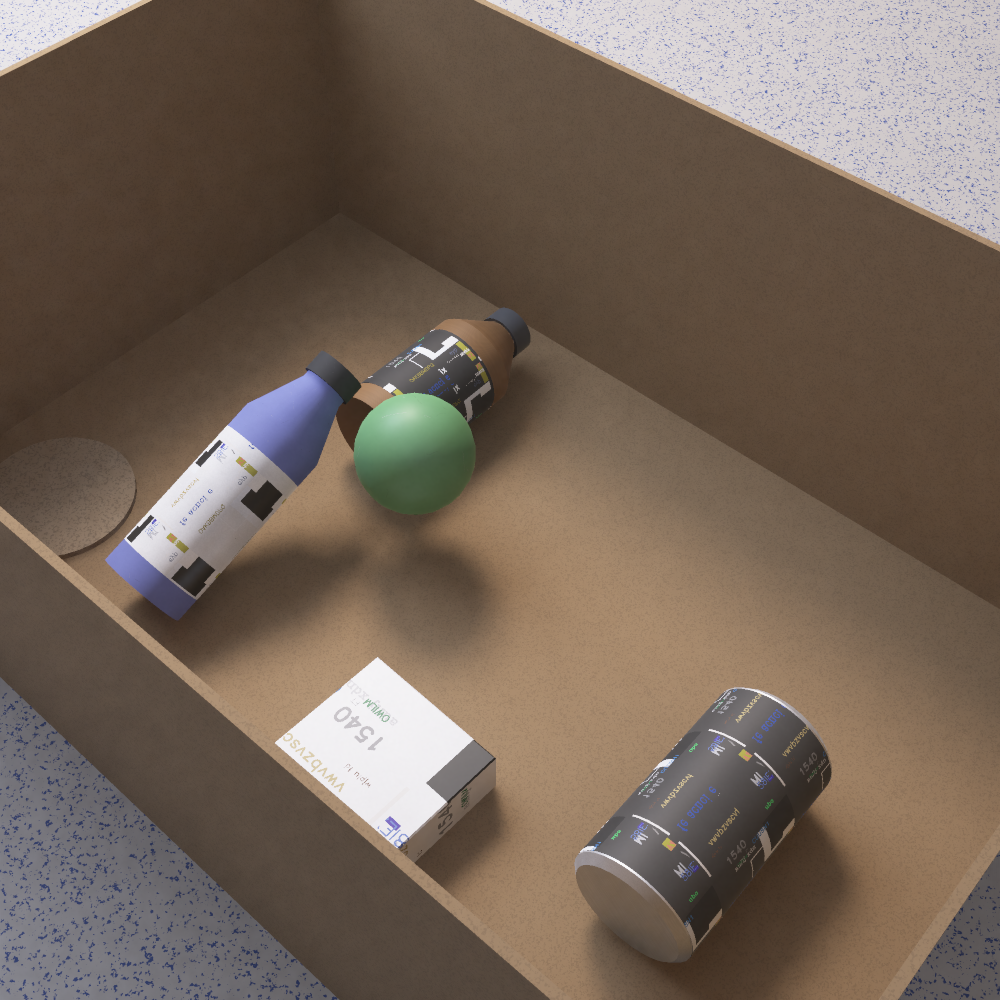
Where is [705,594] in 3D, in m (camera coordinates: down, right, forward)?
(0.053, 0.116, 0.752)

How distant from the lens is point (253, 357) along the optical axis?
871 millimetres

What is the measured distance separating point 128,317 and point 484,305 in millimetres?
233

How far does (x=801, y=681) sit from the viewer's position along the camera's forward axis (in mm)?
716

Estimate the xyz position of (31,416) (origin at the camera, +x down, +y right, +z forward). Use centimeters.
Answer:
(-5.2, -29.3, 83.6)

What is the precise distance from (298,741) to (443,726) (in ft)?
0.23

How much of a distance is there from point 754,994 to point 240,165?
1.914 ft

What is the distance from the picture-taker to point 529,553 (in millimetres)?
770

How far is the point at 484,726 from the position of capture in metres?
0.70

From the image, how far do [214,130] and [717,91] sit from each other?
439mm

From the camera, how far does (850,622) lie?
741mm

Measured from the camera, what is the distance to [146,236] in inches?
32.76

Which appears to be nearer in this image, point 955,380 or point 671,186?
point 955,380

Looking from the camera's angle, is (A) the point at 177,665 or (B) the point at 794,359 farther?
(B) the point at 794,359

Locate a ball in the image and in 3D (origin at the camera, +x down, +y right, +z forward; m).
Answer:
[414,453], at (-0.024, -0.045, 0.699)

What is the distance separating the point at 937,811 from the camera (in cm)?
66.8

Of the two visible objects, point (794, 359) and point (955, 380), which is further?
point (794, 359)

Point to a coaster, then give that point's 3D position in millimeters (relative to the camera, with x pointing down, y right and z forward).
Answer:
(68,492), at (-4, -256, 791)

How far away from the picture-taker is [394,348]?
0.88m
